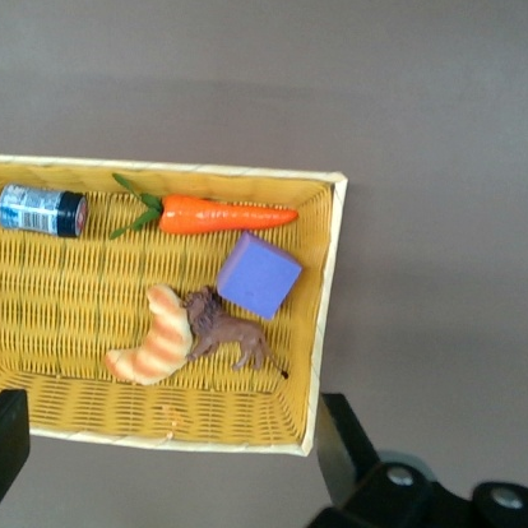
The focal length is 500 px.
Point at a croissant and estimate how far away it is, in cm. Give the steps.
Location: (149, 362)
Edges: (130, 381), (181, 304)
Size in the image = sqrt((181 - 130)^2 + (381 - 304)^2) = 92 px
Real size: about 10.2 cm
Distance from the camera = focal length * real size / size in the image = 500 * 10.2 / 92 = 55.4 cm
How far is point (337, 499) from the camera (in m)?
0.126
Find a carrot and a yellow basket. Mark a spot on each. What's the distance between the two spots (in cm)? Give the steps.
Carrot: pixel (184, 214), depth: about 49.8 cm
Yellow basket: pixel (38, 304), depth: about 55.3 cm
Offset in the image plane: about 19.4 cm
Depth offset = 55.3 - 49.8 = 5.5 cm
Distance = sqrt(offset in the image plane^2 + depth offset^2) = sqrt(19.4^2 + 5.5^2) = 20.2 cm
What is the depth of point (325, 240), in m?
0.481
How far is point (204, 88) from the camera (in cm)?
51.6
